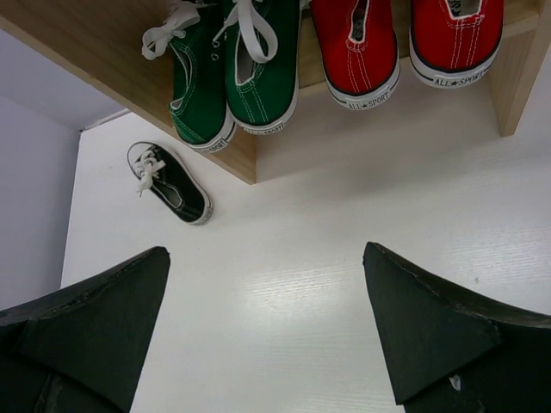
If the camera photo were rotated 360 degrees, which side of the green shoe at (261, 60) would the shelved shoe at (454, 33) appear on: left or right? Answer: Right
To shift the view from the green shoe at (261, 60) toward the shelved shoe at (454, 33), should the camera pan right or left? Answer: Right
